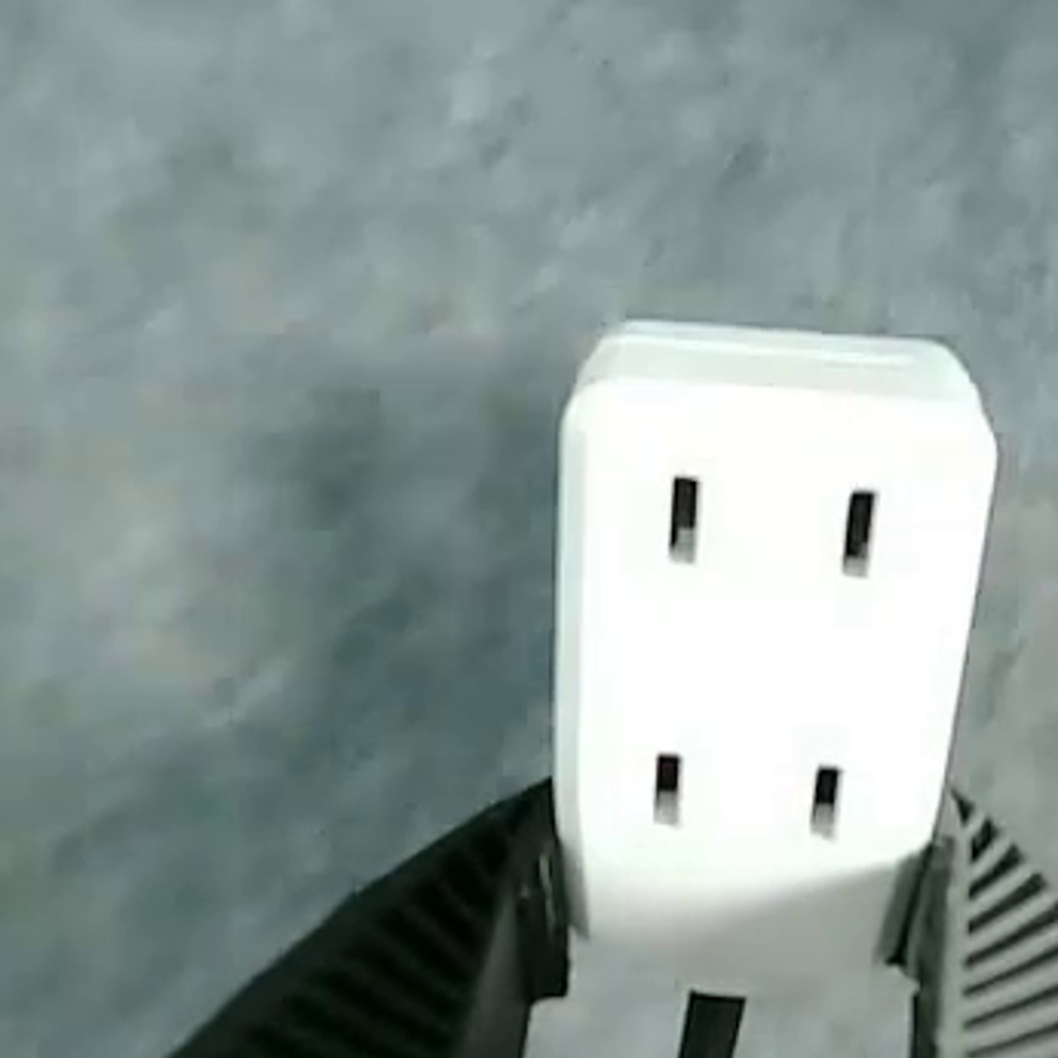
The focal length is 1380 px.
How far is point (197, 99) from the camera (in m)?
0.139
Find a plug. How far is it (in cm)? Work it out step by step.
Pixel: (774, 492)
Opposite edges: (555, 650), (962, 674)
Apparent span = sqrt((962 - 555)**2 + (674 - 650)**2) = 408 px
True span ~ 3.3 cm
Depth = focal length * true span / apparent span = 1380 * 3.3 / 408 = 11.2 cm
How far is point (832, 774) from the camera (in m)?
0.116
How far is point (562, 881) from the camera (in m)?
0.123
